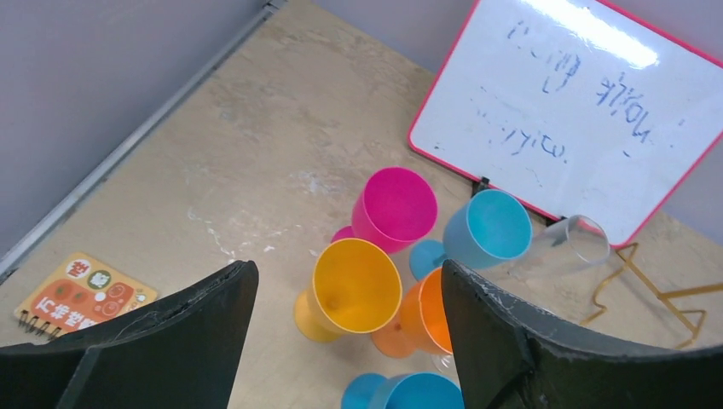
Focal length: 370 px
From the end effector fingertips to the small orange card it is 39.0 cm.
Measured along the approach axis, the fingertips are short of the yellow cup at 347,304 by 11.6 cm.
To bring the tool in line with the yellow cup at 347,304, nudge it left.
